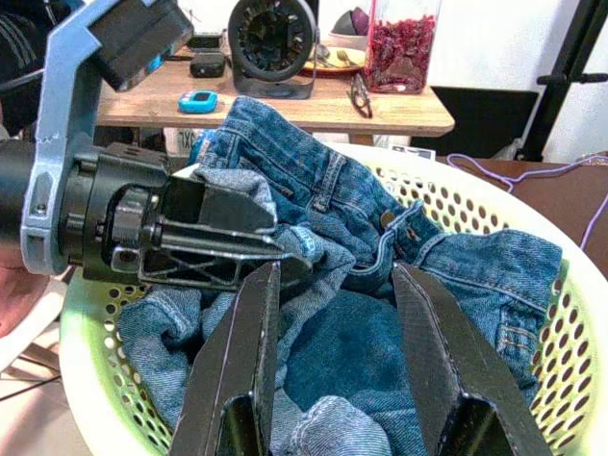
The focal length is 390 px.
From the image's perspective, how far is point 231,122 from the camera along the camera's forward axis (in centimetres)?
30.8

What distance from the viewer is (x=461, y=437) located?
6.9 centimetres

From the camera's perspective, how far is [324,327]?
0.865 feet

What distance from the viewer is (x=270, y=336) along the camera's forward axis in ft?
0.272

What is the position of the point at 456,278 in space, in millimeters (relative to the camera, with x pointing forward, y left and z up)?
(265, -104, -34)

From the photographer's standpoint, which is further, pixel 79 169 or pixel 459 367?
pixel 79 169

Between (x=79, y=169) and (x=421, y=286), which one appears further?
(x=79, y=169)

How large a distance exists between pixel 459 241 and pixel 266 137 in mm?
172

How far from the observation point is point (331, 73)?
0.830 meters

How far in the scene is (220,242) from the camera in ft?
0.531

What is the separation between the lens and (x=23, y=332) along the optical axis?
74.6cm

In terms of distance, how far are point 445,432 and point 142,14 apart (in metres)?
0.164

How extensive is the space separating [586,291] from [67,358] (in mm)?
271

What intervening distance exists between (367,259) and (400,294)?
0.673ft

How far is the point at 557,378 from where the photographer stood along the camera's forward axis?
20.9cm

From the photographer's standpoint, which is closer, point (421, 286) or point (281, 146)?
point (421, 286)

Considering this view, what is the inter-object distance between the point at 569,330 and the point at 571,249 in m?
0.053

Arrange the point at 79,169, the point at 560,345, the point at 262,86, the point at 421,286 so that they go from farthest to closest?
the point at 262,86, the point at 560,345, the point at 79,169, the point at 421,286

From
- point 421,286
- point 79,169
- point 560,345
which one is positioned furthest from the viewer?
point 560,345

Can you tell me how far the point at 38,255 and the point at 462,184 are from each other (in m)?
0.316

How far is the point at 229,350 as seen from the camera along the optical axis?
0.074m

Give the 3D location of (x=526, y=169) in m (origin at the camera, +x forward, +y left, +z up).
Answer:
(0.552, -0.318, 0.083)

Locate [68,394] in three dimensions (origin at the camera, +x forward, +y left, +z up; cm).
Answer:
(16.8, 10.2, -7.2)
